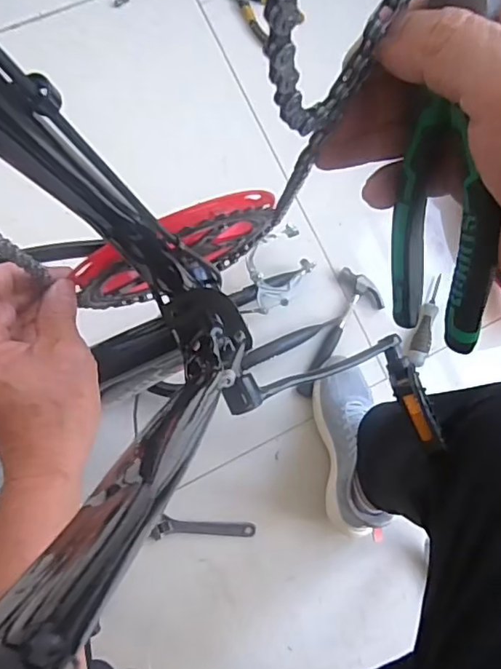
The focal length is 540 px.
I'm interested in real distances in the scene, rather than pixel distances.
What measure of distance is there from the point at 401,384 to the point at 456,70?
29.5cm

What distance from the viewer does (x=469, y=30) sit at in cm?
18.7

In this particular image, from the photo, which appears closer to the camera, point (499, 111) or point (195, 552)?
point (499, 111)

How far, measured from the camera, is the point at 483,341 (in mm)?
879

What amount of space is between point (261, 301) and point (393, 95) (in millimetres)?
639

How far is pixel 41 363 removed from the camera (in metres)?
0.319

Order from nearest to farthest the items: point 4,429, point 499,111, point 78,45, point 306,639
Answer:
point 499,111 → point 4,429 → point 306,639 → point 78,45

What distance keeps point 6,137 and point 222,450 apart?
0.740 meters

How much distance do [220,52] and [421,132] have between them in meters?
0.833

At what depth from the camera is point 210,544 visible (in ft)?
2.843

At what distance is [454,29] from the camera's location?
0.190 m

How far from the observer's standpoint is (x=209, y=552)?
86.6 cm

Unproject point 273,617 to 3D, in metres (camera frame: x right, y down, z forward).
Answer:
(0.040, 0.472, 0.852)

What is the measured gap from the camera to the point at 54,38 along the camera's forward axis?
0.950 meters

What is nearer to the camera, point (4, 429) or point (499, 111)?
point (499, 111)

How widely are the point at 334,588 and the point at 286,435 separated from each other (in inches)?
10.31

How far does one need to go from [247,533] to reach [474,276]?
2.413ft

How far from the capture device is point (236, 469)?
34.65 inches

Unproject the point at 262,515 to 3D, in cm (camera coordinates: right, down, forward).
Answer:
(2.3, 30.6, 87.4)

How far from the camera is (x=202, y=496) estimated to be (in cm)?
87.0

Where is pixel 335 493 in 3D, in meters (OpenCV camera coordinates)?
(0.138, 0.259, 0.836)

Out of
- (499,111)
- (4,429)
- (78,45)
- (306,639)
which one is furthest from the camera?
(78,45)
